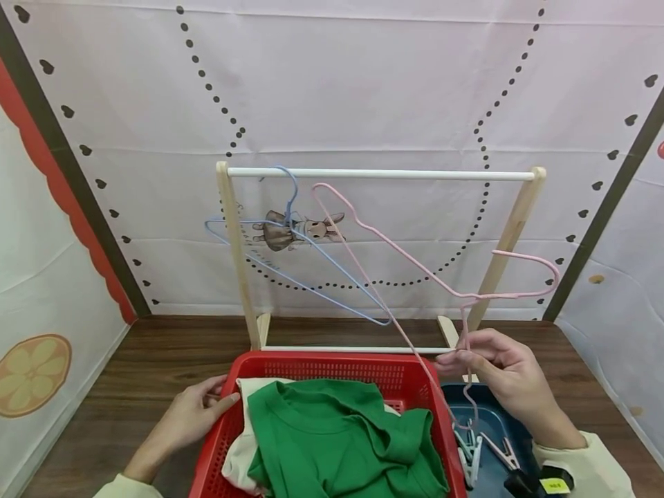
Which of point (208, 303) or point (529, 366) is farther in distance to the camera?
point (208, 303)

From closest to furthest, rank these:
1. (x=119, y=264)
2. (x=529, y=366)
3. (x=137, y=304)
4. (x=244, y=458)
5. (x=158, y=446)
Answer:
(x=529, y=366) → (x=158, y=446) → (x=244, y=458) → (x=119, y=264) → (x=137, y=304)

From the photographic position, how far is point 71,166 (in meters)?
0.57

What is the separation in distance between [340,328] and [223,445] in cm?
32.9

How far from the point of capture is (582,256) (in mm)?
659

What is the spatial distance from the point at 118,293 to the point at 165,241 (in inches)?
7.11

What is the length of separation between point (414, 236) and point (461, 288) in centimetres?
18.8

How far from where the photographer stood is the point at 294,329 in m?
0.75

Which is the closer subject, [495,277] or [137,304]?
[495,277]

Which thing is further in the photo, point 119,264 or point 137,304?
point 137,304

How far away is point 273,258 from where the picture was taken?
66.9cm

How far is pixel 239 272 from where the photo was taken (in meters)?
0.55

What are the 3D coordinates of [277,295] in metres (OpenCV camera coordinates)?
(-0.120, 0.113, 0.748)

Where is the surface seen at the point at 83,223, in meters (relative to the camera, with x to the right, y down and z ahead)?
(-0.441, -0.050, 0.614)

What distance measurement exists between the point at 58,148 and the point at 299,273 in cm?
45.3

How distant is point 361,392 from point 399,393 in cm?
7.4

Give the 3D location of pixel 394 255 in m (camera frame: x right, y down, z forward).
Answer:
(0.130, 0.014, 0.699)

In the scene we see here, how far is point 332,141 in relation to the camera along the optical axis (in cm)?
54.5

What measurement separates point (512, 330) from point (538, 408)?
503 millimetres

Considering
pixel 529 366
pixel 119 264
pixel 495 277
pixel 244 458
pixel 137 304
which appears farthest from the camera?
pixel 137 304

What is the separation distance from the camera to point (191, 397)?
1.561ft

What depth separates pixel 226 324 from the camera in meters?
0.79

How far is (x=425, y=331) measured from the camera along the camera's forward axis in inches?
29.64
